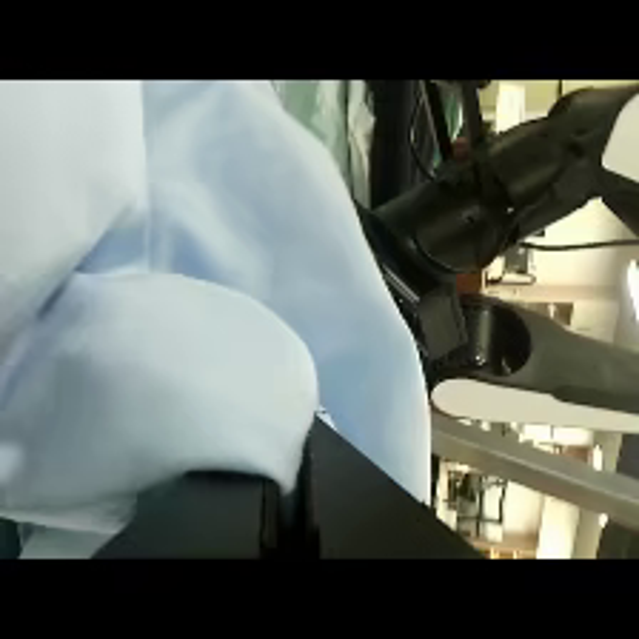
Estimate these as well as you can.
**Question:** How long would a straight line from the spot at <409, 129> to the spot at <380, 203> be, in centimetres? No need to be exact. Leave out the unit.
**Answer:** 8

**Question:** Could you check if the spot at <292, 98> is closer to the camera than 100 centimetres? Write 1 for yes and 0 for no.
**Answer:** 1

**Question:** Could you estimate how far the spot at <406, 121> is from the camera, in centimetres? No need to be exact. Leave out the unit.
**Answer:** 65

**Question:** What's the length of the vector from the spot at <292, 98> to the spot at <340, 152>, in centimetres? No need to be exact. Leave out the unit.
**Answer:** 16

